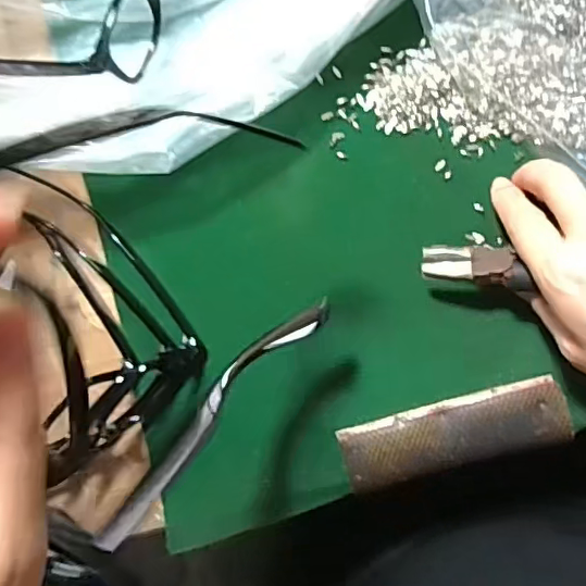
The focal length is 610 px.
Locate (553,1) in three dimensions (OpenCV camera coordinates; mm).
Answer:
(134, -149, 294)

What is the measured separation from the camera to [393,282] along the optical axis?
328 mm

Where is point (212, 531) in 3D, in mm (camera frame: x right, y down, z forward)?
(-42, 127, 337)

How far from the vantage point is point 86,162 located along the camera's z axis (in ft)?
1.021

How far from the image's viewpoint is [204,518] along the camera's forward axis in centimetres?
34.0

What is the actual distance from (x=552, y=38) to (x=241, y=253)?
0.657 ft

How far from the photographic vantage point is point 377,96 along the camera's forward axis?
32.5cm

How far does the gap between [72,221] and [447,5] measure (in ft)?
0.801

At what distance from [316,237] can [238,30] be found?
4.66 inches

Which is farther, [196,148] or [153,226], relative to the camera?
[153,226]

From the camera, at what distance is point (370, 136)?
32.8 centimetres

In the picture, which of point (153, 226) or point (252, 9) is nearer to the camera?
point (252, 9)

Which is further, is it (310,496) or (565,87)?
(310,496)

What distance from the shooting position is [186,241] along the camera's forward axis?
0.348 m

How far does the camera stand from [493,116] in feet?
1.029

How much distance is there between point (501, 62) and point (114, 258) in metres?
0.239

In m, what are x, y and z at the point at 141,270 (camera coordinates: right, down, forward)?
(-0.085, -0.014, 0.350)

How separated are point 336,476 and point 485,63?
235mm

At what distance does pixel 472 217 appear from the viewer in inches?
12.57

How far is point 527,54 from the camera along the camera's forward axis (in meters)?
0.303

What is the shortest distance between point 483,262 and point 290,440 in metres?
0.140
